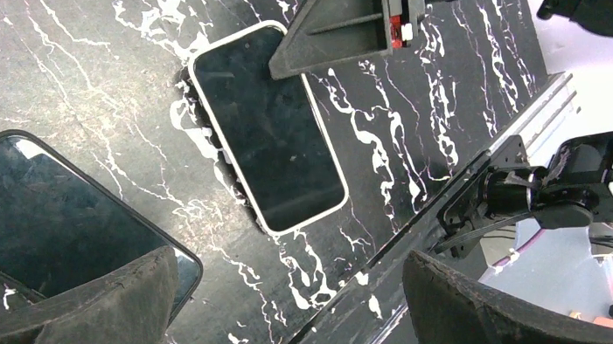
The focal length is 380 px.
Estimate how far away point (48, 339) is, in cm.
7.2
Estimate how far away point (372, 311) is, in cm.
38.5
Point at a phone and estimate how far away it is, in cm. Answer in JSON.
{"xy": [261, 108], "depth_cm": 29.6}
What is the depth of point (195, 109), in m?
0.280
